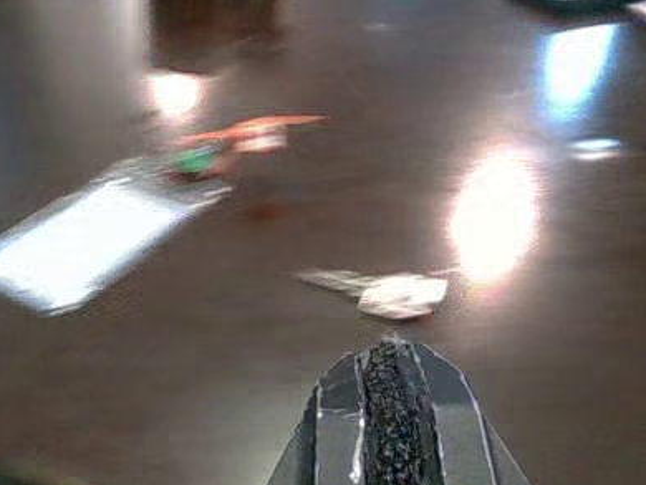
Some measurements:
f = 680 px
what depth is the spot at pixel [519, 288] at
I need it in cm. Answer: 26.7
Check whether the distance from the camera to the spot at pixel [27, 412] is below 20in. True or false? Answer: true
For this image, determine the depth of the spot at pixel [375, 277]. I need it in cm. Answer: 27.4
